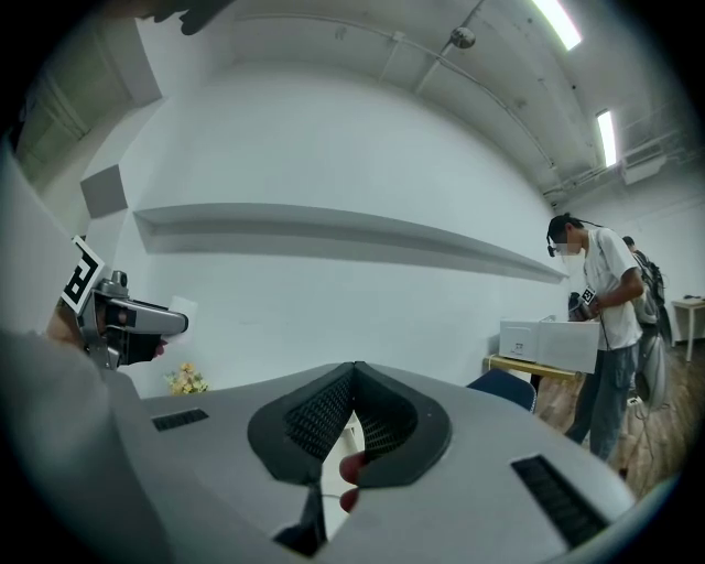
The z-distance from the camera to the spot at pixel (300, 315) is 0.663 meters.
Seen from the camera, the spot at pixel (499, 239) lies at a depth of 0.908 meters.
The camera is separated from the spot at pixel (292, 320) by 0.652 meters.
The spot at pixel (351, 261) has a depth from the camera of 0.757 meters.
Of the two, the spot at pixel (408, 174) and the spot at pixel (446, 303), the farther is the spot at pixel (446, 303).
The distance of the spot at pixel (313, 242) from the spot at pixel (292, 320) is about 0.344 meters.
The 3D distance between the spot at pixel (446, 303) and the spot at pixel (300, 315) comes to 0.790 meters.
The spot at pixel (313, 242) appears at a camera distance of 0.718 meters.
